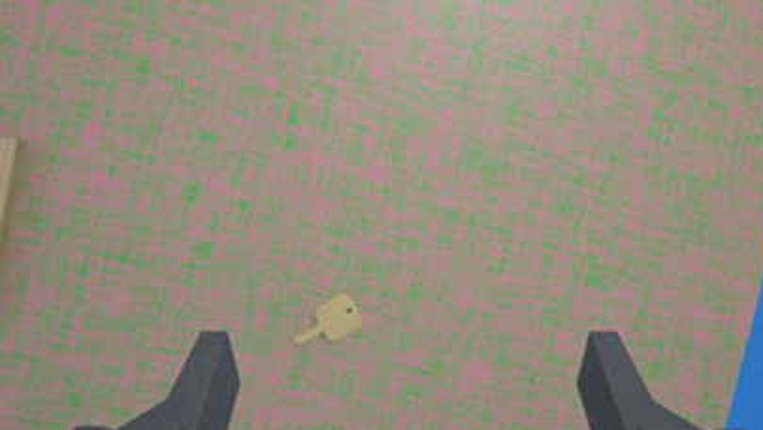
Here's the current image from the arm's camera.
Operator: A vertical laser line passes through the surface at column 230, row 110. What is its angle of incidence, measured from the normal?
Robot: 0 degrees
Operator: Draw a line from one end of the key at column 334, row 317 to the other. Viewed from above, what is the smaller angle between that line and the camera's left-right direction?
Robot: 28 degrees
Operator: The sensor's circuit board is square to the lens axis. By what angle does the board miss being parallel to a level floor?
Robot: 8 degrees
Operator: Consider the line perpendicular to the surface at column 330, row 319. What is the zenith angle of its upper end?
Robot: 1 degree
